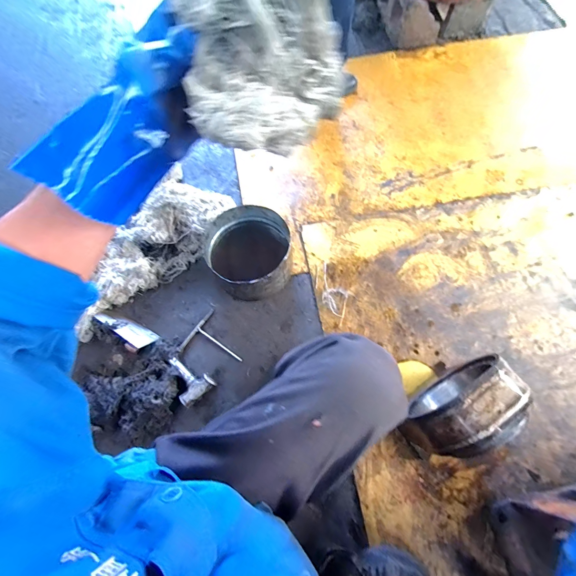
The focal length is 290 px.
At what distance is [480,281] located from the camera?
963 millimetres

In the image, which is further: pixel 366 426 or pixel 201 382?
pixel 201 382

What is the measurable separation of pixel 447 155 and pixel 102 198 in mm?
1291

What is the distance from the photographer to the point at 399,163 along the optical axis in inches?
45.59

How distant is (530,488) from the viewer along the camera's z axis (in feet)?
2.492

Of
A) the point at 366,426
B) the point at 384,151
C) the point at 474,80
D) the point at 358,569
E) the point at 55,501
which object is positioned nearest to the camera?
the point at 55,501

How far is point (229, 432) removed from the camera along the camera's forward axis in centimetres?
36.2

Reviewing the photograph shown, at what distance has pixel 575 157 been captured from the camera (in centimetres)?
116.7

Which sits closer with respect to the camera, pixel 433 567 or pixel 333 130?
pixel 433 567

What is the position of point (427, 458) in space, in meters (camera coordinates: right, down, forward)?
(0.371, 0.453, 0.776)

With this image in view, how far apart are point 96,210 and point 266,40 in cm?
19.3

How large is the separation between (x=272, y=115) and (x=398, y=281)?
33.09 inches

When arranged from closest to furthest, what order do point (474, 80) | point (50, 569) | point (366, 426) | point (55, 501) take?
point (50, 569) < point (55, 501) < point (366, 426) < point (474, 80)

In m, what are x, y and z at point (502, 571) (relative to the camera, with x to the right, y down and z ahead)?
(0.509, 0.673, 0.693)

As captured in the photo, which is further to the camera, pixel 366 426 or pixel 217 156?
pixel 217 156

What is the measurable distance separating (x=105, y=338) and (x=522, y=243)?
4.716ft

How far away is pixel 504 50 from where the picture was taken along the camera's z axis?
1465 millimetres

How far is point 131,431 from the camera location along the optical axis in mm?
776

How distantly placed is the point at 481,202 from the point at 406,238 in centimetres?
34.0

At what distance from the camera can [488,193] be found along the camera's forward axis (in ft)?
3.612

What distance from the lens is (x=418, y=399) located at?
0.718 m

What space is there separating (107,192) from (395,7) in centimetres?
179.9

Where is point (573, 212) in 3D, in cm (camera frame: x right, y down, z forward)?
(104.4, -27.4, 106.8)
